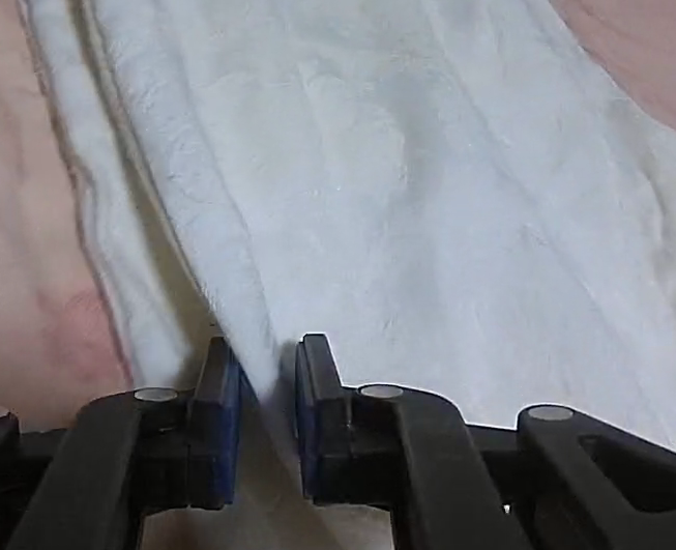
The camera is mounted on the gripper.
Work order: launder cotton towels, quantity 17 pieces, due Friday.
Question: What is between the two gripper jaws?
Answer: A folded edge of the white cloth is between the two jaws.

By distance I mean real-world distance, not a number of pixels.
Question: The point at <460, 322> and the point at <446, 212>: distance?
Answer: 1.2 inches

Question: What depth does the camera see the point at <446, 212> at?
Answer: 7.4 inches

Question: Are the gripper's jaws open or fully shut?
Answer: Slightly open

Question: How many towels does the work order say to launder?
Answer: The work order says to launder 17 pieces.

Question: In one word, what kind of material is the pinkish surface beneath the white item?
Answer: Fabric

